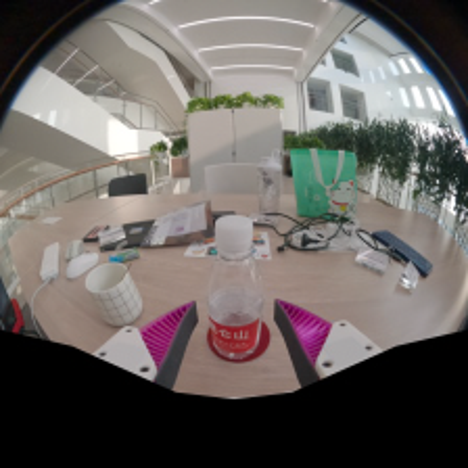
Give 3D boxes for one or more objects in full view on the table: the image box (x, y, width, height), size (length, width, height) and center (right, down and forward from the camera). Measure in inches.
1. clear water bottle: [209, 215, 54, 144]; [1.6, 1.5, 7.1]; [0.1, 3.1, 6.4] in

